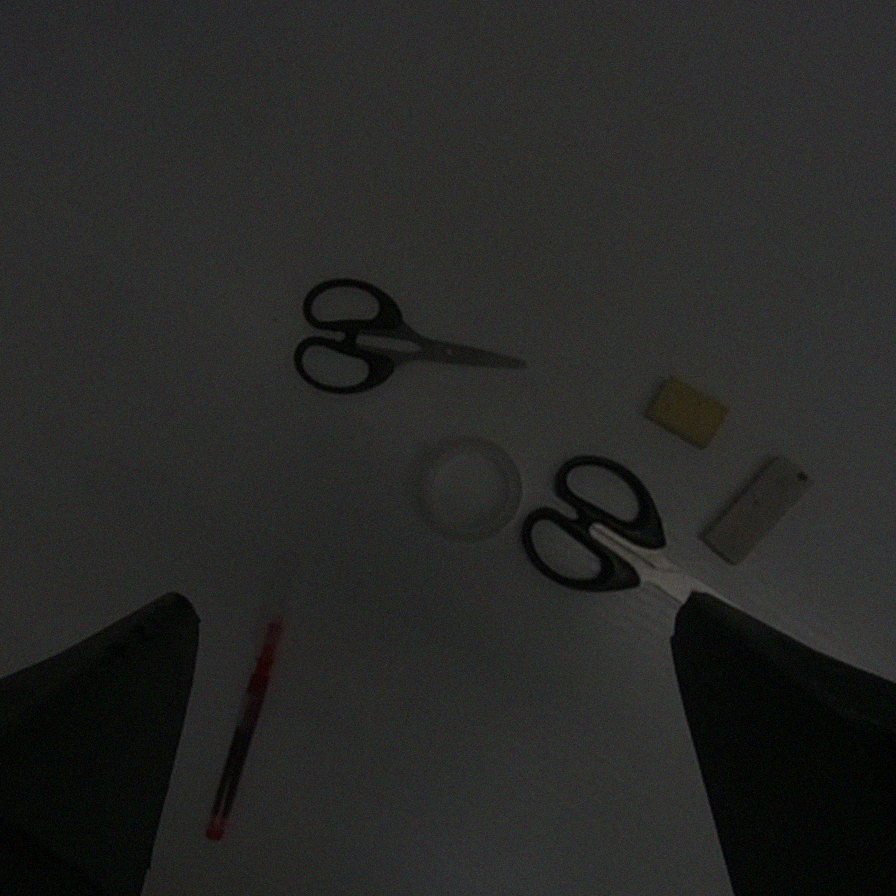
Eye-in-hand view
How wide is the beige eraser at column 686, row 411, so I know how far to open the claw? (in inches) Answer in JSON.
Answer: {"result_in": 1.3}
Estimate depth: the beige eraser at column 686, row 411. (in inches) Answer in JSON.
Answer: {"result_in": 14.7}
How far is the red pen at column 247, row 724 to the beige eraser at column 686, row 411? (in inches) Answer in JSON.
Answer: {"result_in": 10.3}
